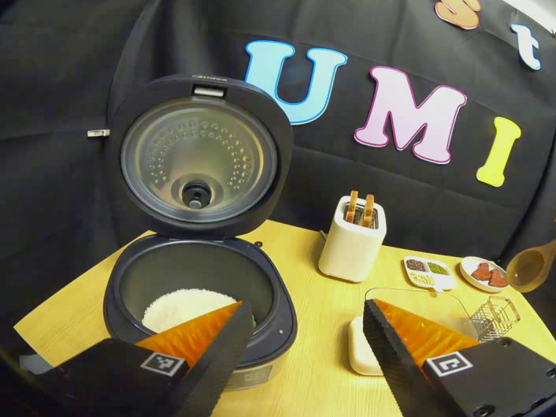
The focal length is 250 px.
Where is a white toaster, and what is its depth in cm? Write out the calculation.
Pixel: (351, 248)
Edge pixels: (329, 228), (380, 246)
Size in the image = sqrt((380 - 329)**2 + (246 - 228)**2) = 54 px
Real size ~ 11.9 cm
Depth = focal length * real size / size in the image = 250 * 11.9 / 54 = 55.1 cm
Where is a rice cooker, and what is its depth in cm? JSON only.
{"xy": [198, 280], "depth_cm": 34.7}
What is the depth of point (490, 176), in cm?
74.9
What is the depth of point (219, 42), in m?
0.681
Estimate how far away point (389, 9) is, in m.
0.620
